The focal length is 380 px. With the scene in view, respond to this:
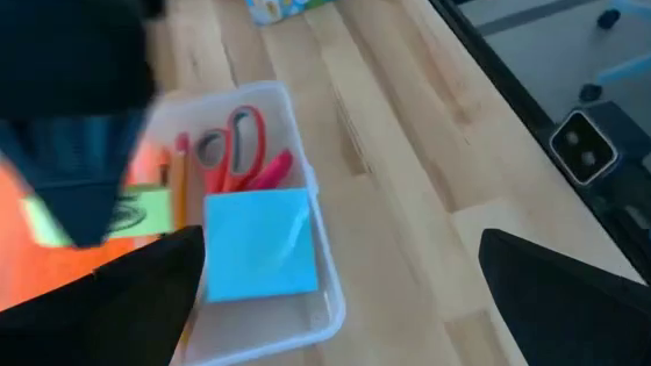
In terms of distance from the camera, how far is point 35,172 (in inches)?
4.37

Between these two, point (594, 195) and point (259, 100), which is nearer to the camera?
point (594, 195)

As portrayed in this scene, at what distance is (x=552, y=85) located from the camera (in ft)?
4.743

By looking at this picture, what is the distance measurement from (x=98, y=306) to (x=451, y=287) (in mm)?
244

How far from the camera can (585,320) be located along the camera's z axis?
0.073 metres

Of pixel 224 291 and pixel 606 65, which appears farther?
pixel 606 65

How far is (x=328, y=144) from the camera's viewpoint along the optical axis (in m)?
0.336

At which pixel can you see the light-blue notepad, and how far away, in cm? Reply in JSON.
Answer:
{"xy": [258, 245], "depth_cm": 27.0}

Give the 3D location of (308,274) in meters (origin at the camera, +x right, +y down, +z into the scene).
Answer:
(-0.012, 0.064, 0.265)

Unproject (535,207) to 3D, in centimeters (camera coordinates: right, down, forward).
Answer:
(15.7, 1.8, 28.4)

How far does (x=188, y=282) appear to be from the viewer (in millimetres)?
94

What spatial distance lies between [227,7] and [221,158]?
0.781ft

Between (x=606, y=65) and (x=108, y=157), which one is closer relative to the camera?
(x=108, y=157)

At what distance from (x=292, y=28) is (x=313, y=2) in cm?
4.3

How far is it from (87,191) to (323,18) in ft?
1.194

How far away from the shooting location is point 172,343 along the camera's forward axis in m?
0.087

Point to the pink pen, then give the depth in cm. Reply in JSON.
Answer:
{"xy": [273, 169], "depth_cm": 30.5}

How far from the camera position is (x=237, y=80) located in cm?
39.0

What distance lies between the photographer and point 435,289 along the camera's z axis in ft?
0.866
